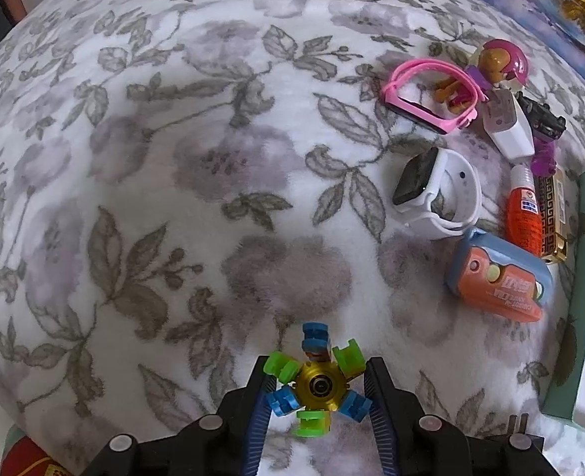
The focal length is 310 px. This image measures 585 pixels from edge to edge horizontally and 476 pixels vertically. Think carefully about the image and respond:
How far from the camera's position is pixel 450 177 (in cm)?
17.8

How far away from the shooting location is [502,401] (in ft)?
0.454

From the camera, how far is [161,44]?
204 millimetres

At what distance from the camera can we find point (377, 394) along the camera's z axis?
3.31 inches

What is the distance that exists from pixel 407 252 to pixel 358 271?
0.031 meters

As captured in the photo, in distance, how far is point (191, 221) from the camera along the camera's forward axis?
0.160 m

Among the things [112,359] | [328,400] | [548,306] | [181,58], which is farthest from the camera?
[181,58]

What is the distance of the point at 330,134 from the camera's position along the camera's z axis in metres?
0.182

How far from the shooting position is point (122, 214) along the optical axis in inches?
6.27

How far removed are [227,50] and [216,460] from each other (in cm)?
24.7

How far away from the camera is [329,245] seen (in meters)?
0.161

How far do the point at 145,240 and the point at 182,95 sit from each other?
0.340ft

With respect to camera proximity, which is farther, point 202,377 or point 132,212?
point 132,212

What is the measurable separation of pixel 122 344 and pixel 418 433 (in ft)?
0.477

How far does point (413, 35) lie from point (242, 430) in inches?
12.30

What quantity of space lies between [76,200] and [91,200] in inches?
0.51

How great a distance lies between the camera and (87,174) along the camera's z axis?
16.6 cm

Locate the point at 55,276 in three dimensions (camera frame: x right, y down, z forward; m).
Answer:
(-0.146, 0.017, 0.146)

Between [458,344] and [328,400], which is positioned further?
[458,344]

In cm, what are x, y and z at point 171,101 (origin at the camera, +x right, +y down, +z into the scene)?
(-8.3, -9.5, 18.4)

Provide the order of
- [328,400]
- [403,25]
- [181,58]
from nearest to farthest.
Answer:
1. [328,400]
2. [181,58]
3. [403,25]

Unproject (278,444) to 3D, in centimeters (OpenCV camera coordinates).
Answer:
(-0.9, 10.1, 12.7)

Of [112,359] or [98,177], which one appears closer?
[112,359]
